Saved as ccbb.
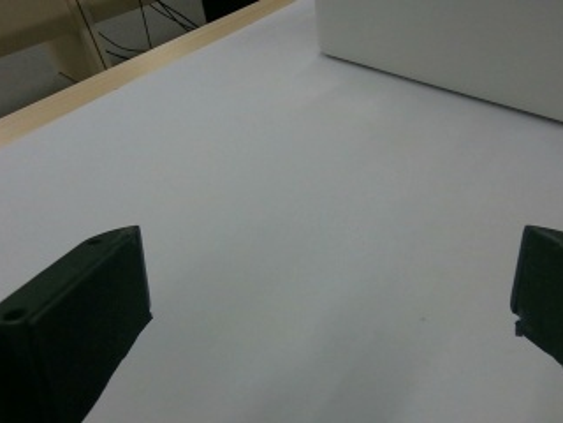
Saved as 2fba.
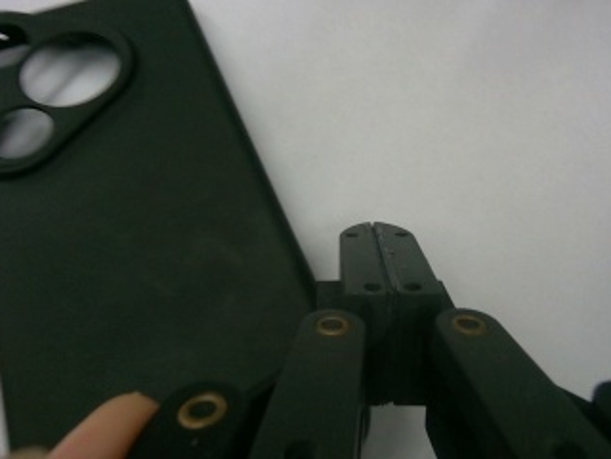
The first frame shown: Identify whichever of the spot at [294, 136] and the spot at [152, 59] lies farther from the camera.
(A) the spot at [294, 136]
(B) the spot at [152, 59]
B
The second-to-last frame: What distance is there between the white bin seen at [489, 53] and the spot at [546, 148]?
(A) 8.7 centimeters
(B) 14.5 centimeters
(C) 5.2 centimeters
A
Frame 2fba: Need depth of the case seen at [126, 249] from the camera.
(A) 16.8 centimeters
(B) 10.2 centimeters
B
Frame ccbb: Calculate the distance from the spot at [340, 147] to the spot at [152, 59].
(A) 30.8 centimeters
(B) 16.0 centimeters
A
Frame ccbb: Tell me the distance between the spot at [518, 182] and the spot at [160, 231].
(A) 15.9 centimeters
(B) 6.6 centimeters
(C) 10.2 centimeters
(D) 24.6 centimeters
D
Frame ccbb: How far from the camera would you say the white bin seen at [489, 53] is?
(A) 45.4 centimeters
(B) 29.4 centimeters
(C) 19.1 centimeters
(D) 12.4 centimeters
B
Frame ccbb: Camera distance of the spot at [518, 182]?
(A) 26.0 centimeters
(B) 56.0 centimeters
A
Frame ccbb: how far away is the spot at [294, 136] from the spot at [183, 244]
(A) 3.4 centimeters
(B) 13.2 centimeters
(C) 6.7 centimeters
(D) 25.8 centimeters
B
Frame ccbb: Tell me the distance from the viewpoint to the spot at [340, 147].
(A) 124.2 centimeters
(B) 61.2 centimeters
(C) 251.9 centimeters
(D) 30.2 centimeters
D
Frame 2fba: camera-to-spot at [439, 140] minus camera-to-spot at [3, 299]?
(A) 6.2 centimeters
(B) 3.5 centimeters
B
